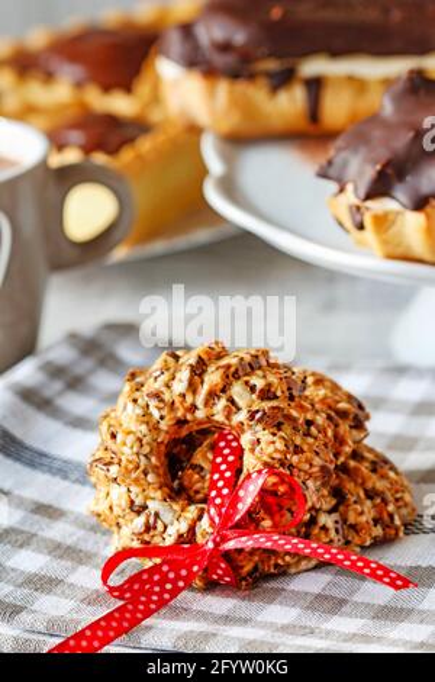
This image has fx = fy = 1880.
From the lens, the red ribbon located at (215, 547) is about 48cm away.
